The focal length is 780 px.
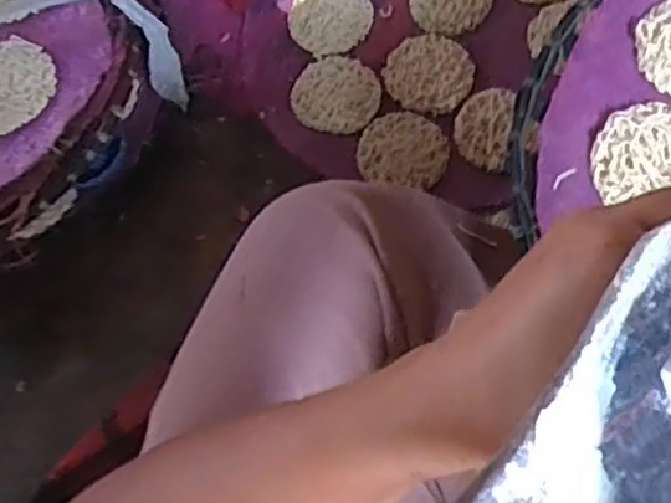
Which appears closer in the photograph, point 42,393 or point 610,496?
point 610,496

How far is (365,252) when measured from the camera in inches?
17.55

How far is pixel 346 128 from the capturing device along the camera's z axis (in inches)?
27.12

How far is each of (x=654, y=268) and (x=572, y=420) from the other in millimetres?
45

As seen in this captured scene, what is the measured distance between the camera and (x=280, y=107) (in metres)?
0.707

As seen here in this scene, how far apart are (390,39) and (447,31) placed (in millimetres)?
54

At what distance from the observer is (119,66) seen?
2.082 ft

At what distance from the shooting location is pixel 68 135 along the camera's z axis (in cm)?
61.6

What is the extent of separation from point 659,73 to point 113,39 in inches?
16.33

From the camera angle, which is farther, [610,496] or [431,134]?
[431,134]

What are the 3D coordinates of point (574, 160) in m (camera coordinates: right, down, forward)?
(0.139, -0.052, 0.434)

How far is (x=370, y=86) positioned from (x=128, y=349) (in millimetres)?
298

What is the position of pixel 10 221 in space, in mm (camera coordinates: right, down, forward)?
(-241, -27, 639)

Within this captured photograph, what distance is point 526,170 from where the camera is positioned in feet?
1.423

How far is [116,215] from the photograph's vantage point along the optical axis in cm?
70.1

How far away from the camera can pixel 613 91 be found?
44.3 centimetres

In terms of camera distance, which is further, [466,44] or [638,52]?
[466,44]

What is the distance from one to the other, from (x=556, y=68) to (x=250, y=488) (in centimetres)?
29.1

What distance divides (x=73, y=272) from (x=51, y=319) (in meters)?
0.043

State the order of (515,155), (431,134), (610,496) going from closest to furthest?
(610,496), (515,155), (431,134)

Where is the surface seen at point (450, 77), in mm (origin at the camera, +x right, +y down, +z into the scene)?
(103, -156, 679)

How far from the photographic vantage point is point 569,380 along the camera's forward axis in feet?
0.623

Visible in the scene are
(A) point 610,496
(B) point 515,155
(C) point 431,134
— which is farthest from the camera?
(C) point 431,134
